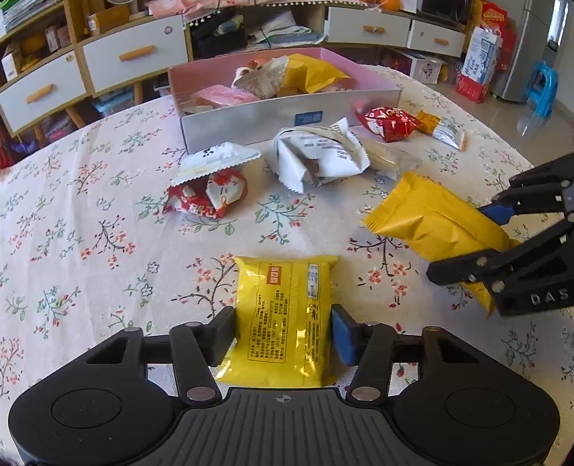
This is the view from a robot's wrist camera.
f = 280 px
Is the spot at [465, 55] in front of the spot at [374, 320], as seen from the camera?
No.
How far is the spot at [92, 121] from me, looking through this camera in meters?
About 0.884 m from the camera.
Is the spot at [459, 306] at less than 0.24 m from the camera?
Yes.
Depth order question: does the spot at [291, 210] come after the spot at [99, 333] going away from the camera?
Yes.
